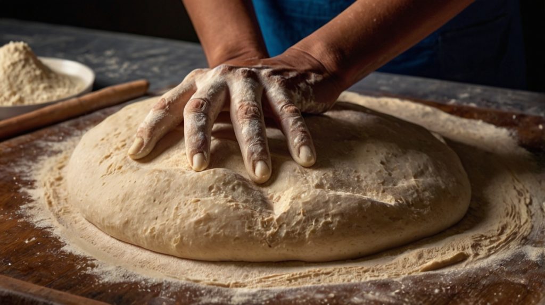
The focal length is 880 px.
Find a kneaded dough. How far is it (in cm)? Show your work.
Position in the image: (285, 209)
Edges: (69, 190), (470, 190)
Apparent size = 470 - 69 = 401 px
Actual size: about 36.0 cm
Depth = focal length * actual size / apparent size = 880 * 36.0 / 401 = 79.0 cm
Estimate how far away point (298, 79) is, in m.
0.848
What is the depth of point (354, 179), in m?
0.799
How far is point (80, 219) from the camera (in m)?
0.845
